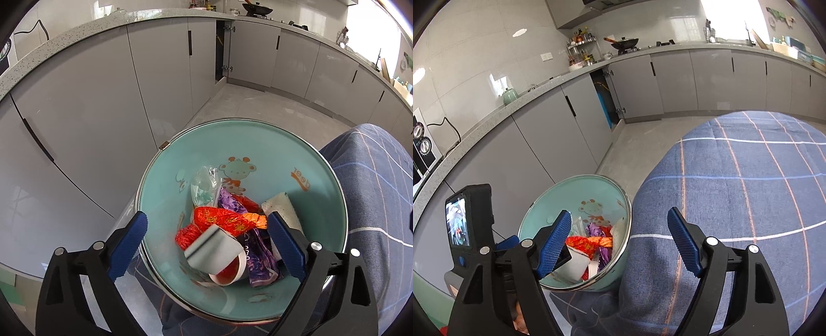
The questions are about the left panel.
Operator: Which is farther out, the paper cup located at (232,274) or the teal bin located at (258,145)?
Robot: The teal bin
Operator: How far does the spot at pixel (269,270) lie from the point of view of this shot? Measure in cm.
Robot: 16.0 centimetres
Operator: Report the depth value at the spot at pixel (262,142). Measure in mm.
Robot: 212 millimetres
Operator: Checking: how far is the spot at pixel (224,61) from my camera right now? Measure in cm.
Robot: 135.4 centimetres
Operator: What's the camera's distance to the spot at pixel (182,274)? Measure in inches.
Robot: 5.5 inches
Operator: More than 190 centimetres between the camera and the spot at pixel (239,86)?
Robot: No
